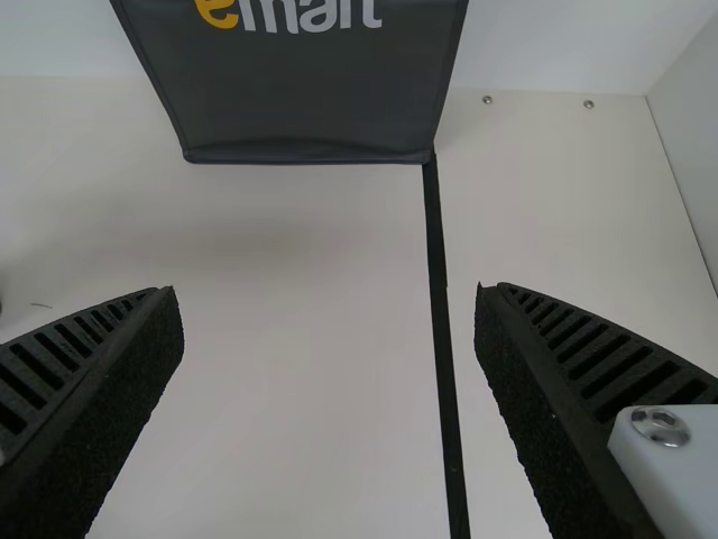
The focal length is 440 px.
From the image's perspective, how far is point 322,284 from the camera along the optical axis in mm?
467

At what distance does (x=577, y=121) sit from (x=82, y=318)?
63.5 cm

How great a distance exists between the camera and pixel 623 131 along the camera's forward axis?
0.578 meters

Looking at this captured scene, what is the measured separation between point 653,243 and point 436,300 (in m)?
0.273

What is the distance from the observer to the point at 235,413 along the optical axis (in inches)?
16.08

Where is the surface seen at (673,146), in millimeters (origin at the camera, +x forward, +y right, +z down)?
(555, 400, -156)

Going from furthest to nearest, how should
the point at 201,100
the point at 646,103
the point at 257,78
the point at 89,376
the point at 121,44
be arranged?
the point at 646,103
the point at 121,44
the point at 201,100
the point at 257,78
the point at 89,376

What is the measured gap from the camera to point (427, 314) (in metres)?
0.458

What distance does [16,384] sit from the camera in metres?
0.076

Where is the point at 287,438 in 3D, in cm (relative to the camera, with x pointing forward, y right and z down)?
(40.2, -6.6, 15.5)

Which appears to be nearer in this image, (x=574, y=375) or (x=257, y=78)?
(x=574, y=375)

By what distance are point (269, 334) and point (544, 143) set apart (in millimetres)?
417

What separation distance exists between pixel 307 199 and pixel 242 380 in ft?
0.700

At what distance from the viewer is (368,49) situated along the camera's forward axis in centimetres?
38.6

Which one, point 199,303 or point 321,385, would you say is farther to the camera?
point 199,303

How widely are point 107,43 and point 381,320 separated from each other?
47.4 cm

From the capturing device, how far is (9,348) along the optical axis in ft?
0.263

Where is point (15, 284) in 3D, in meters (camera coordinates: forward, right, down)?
(0.452, -0.357, 0.016)

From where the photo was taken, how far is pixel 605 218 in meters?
0.520

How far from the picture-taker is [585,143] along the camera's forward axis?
22.31 inches

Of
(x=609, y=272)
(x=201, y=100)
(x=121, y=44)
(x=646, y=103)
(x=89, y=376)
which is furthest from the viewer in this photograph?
(x=646, y=103)

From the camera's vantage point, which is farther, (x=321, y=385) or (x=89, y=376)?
(x=321, y=385)

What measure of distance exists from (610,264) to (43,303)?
0.610m
